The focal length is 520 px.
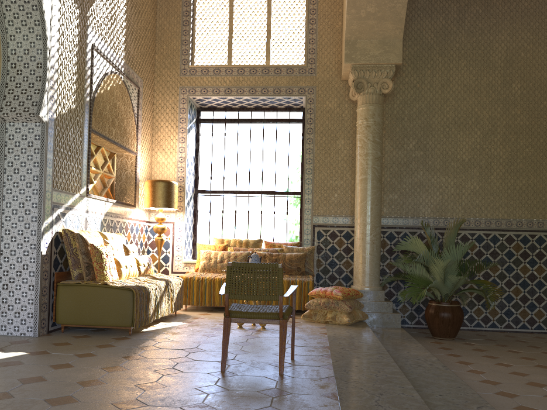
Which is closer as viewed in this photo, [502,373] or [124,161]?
[502,373]

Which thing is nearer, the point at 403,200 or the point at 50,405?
the point at 50,405

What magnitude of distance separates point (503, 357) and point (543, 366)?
29.3 inches

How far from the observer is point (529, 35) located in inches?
477

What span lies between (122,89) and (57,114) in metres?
2.86

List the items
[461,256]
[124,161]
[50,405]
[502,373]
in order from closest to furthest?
1. [50,405]
2. [502,373]
3. [461,256]
4. [124,161]

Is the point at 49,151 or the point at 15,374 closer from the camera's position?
the point at 15,374

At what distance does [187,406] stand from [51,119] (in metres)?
5.22

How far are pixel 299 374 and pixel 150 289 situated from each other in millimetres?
3532

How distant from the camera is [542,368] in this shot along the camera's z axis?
7.94m

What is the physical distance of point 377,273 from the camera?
1108cm

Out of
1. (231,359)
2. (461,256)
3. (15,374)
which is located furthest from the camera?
(461,256)

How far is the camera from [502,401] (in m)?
6.06

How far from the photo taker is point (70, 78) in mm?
8360

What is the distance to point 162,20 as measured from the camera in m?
12.8

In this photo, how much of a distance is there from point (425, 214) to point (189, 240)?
5678mm

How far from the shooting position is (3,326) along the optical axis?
24.0ft

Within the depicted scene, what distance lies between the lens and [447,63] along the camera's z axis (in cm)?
1220

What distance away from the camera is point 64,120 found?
8141 mm

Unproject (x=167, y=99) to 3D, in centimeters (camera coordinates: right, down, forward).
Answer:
(-257, -255, 1264)

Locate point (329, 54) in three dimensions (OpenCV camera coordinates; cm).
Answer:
(132, -354, 1242)

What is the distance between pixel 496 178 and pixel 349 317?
5.17 meters

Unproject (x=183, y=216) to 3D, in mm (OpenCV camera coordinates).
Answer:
(-2140, 282, 12352)
